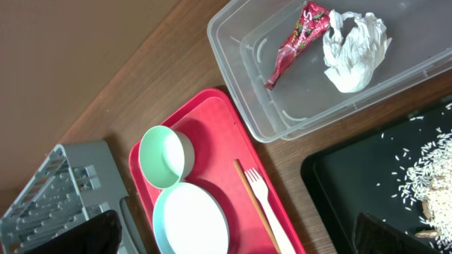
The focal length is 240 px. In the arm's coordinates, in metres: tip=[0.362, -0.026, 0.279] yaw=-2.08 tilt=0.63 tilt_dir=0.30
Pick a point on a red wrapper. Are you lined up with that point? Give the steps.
Red wrapper: at (312, 23)
Going straight down, the gripper lands at: (331, 157)
Error right in the image ≈ -0.023 m
Error up in the image ≈ 0.190 m
Image right, in the arm's axes = (cos(yaw), sin(yaw)) = (cos(-2.08), sin(-2.08)) = (-0.487, -0.873)
Image up, in the arm's axes = (-sin(yaw), cos(yaw)) = (0.873, -0.487)
Move = error right * image right + error up * image up = -0.023 * (-0.487, -0.873) + 0.190 * (0.873, -0.487) = (0.177, -0.072) m
Target = tip + move = (0.362, -0.026) + (0.177, -0.072) = (0.539, -0.098) m
Length of the move = sqrt(0.177^2 + (-0.072)^2) = 0.191 m
Lined up (within 0.02 m)? 0.191 >= 0.02, so no
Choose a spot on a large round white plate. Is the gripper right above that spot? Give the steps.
Large round white plate: at (190, 223)
Going straight down, the gripper lands at: (331, 157)
Error right in the image ≈ -0.262 m
Error up in the image ≈ -0.146 m
Image right, in the arm's axes = (cos(yaw), sin(yaw)) = (cos(-2.08), sin(-2.08)) = (-0.487, -0.873)
Image up, in the arm's axes = (-sin(yaw), cos(yaw)) = (0.873, -0.487)
Move = error right * image right + error up * image up = -0.262 * (-0.487, -0.873) + (-0.146) * (0.873, -0.487) = (0.000, 0.300) m
Target = tip + move = (0.362, -0.026) + (0.000, 0.300) = (0.362, 0.274) m
Length of the move = sqrt(0.000^2 + 0.300^2) = 0.300 m
Lined up (within 0.02 m)? 0.300 >= 0.02, so no
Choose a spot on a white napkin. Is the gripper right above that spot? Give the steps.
White napkin: at (353, 59)
Going straight down, the gripper lands at: (331, 157)
Error right in the image ≈ 0.029 m
Error up in the image ≈ 0.126 m
Image right, in the arm's axes = (cos(yaw), sin(yaw)) = (cos(-2.08), sin(-2.08)) = (-0.487, -0.873)
Image up, in the arm's axes = (-sin(yaw), cos(yaw)) = (0.873, -0.487)
Move = error right * image right + error up * image up = 0.029 * (-0.487, -0.873) + 0.126 * (0.873, -0.487) = (0.096, -0.087) m
Target = tip + move = (0.362, -0.026) + (0.096, -0.087) = (0.458, -0.113) m
Length of the move = sqrt(0.096^2 + (-0.087)^2) = 0.130 m
Lined up (within 0.02 m)? 0.130 >= 0.02, so no
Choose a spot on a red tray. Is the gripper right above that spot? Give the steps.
Red tray: at (205, 119)
Going straight down, the gripper lands at: (331, 157)
Error right in the image ≈ -0.225 m
Error up in the image ≈ 0.060 m
Image right, in the arm's axes = (cos(yaw), sin(yaw)) = (cos(-2.08), sin(-2.08)) = (-0.487, -0.873)
Image up, in the arm's axes = (-sin(yaw), cos(yaw)) = (0.873, -0.487)
Move = error right * image right + error up * image up = -0.225 * (-0.487, -0.873) + 0.060 * (0.873, -0.487) = (0.162, 0.167) m
Target = tip + move = (0.362, -0.026) + (0.162, 0.167) = (0.524, 0.141) m
Length of the move = sqrt(0.162^2 + 0.167^2) = 0.233 m
Lined up (within 0.02 m)? 0.233 >= 0.02, so no
